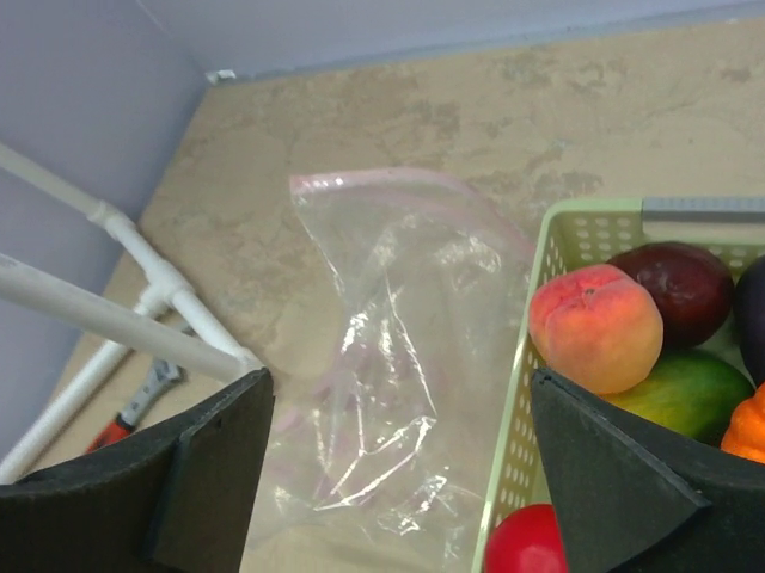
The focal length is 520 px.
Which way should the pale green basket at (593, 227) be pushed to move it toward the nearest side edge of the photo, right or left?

right

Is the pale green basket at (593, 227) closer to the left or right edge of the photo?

right

